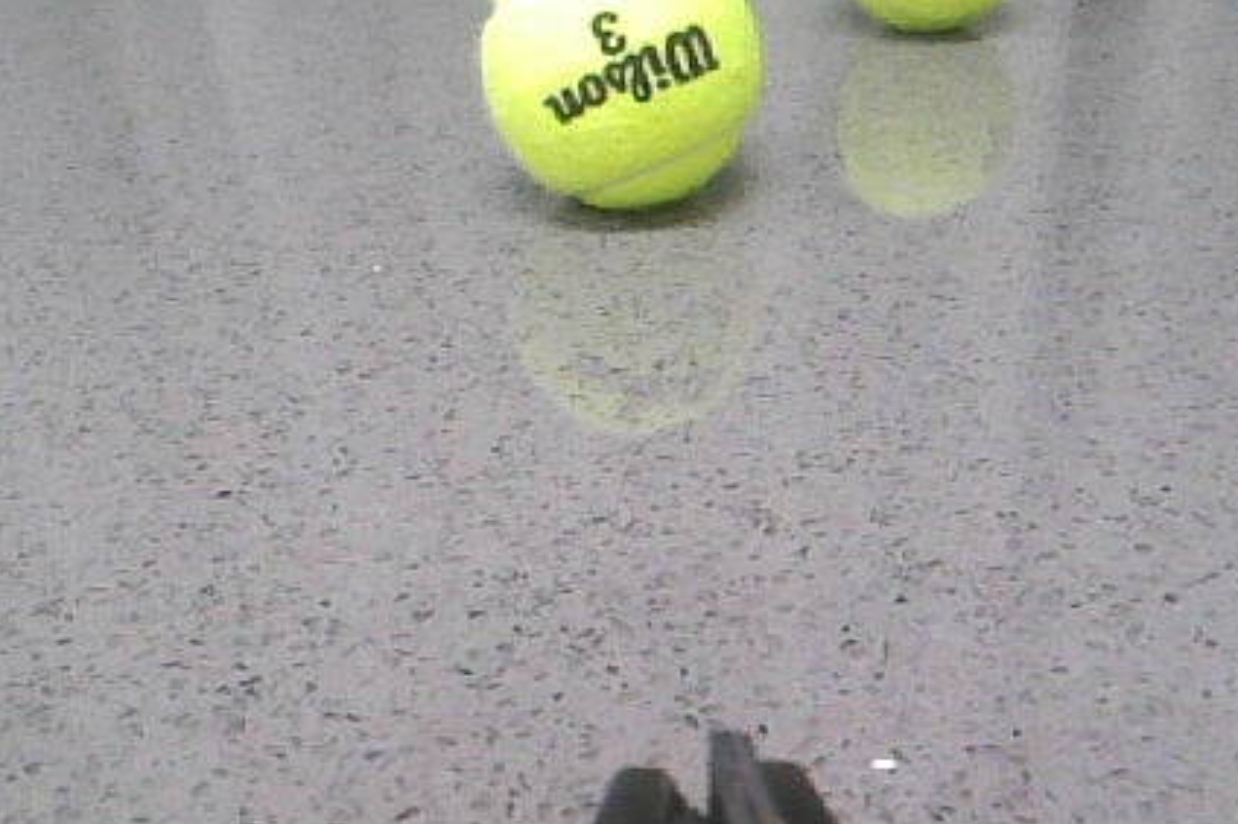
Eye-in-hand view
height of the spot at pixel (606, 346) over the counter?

0.0 cm

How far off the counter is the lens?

13.5 cm

